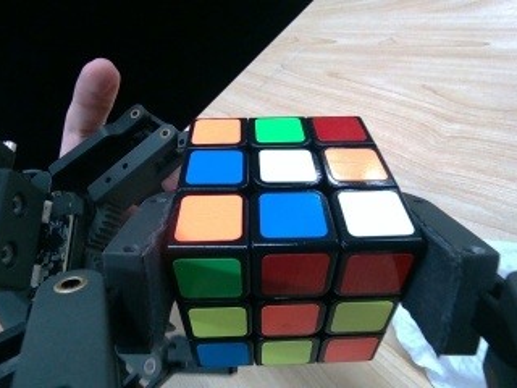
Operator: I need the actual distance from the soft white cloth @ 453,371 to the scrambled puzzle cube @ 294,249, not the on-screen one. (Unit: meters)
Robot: Approx. 0.16 m.
